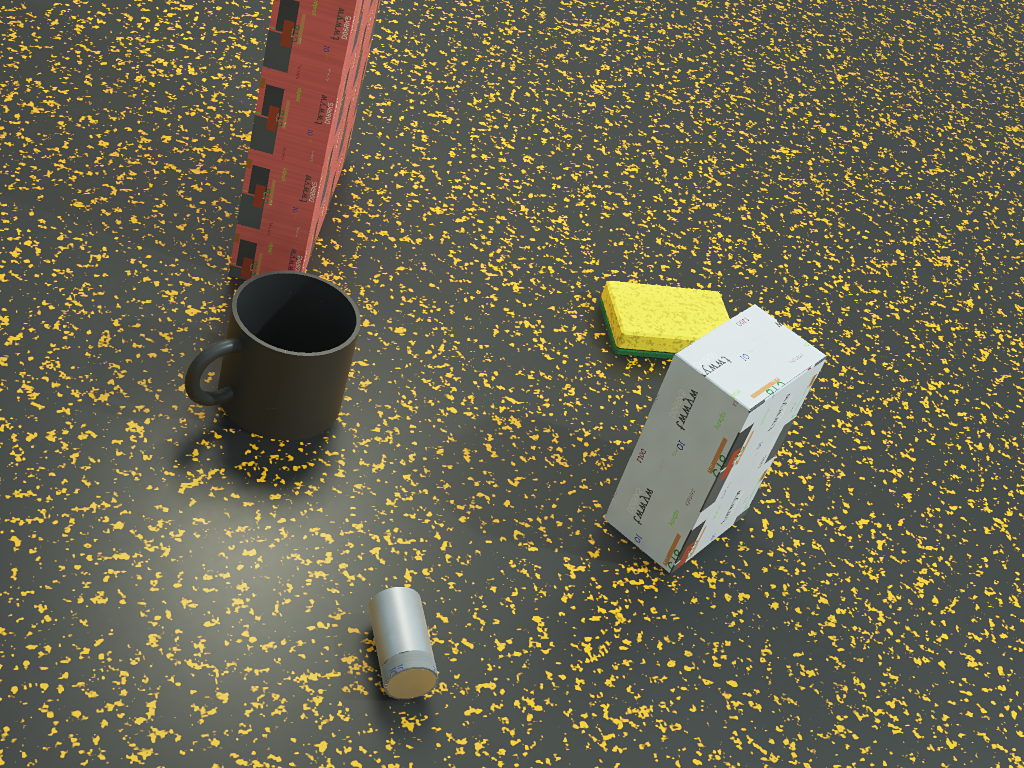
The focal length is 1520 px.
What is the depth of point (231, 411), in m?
1.052
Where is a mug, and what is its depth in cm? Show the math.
Position in the image: (274, 375)
Opposite edges: (243, 428), (323, 279)
Size in pixels = √((323 - 243)² + (428 - 279)²) = 169 px
True size ≈ 11.8 cm
Depth = focal length · true size / size in pixels = 1520 · 11.8 / 169 = 106.1 cm
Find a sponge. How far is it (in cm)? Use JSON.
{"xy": [658, 317], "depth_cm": 122.4}
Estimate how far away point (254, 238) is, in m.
1.140
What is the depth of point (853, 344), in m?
1.306
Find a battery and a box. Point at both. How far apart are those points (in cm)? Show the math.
Battery: at (402, 643), depth ≈ 91.0 cm
Box: at (712, 435), depth ≈ 97.7 cm
Offset in the image plane ≈ 22.9 cm
Depth offset = 97.7 - 91.0 = 6.7 cm
Total distance = √(offset in the image plane² + depth offset²) = √(22.9² + 6.7²) = 23.9 cm
